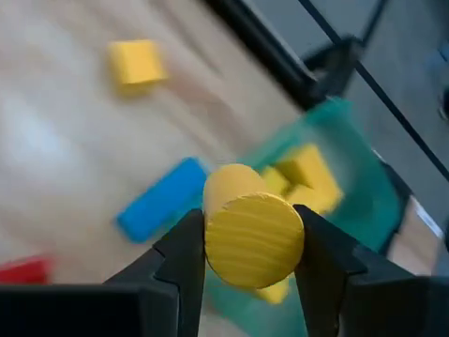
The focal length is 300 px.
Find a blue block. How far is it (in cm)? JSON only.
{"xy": [151, 210], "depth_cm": 22.0}
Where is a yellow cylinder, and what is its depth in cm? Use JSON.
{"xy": [253, 228], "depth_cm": 8.8}
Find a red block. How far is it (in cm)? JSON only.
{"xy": [28, 270], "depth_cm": 16.9}
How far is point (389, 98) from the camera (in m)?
1.94
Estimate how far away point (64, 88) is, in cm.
21.6
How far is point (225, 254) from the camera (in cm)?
8.9
